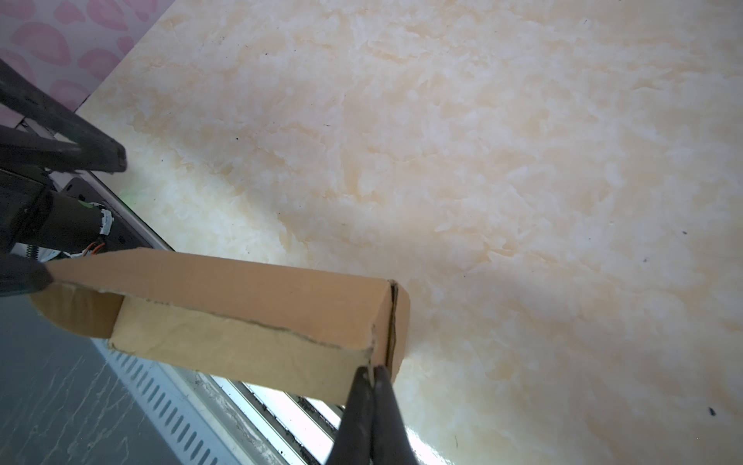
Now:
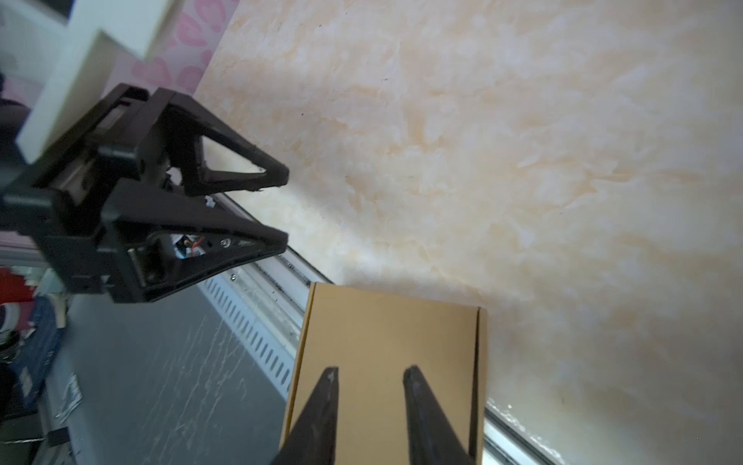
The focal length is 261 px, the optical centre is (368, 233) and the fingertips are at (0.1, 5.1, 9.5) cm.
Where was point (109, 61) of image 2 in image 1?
out of view
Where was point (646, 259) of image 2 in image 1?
[521, 321]
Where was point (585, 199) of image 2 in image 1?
[482, 267]
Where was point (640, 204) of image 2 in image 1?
[519, 275]
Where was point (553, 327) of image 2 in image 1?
[453, 377]
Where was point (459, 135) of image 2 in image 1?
[390, 193]
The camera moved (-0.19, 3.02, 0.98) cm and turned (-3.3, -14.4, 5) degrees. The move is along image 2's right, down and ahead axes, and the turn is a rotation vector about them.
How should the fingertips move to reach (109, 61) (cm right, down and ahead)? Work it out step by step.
Match in image 1: out of view, so can't triangulate
Estimated depth ≈ 11.1 cm
Right of the camera ≈ -11.1 cm
Down from the camera ≈ -6.9 cm
Offset = (right, down, depth) − fingertips = (-11.1, -6.9, 11.1) − (0.1, 5.1, 9.5) = (-11.2, -12.0, 1.6) cm
Between the fingers? no
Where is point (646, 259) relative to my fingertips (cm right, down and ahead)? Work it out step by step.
Match in image 1: (521, 321)
Lens distortion: small, but non-square pixels can throw off triangulation
Estimated depth ≈ 19.1 cm
Right of the camera ≈ 20.5 cm
Down from the camera ≈ 1.7 cm
Offset = (right, down, depth) − fingertips = (20.5, 1.7, 19.1) − (0.1, 5.1, 9.5) = (20.4, -3.4, 9.6) cm
Between the fingers? no
